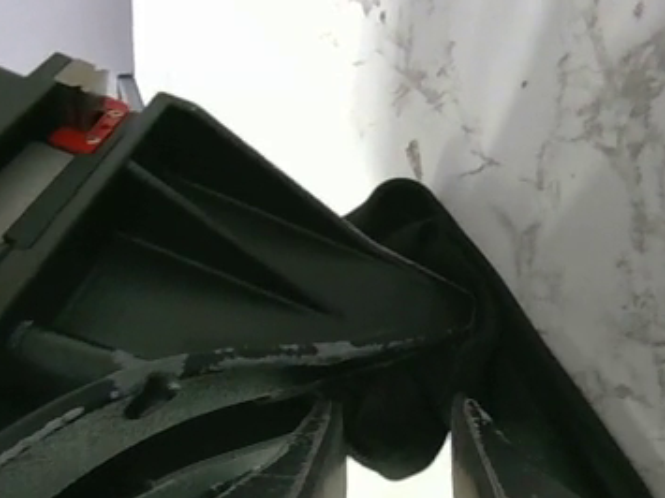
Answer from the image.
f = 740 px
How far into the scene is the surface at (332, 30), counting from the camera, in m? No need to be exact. Around 0.22 meters.
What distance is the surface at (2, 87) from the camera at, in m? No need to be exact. Roughly 0.13 meters.
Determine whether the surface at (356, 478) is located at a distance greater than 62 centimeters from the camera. nope
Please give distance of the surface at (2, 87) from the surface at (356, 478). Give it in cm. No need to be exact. Somewhere around 18 centimeters.
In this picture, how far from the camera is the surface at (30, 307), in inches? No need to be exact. The surface at (30, 307) sits about 4 inches away.
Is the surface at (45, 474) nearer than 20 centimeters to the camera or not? yep
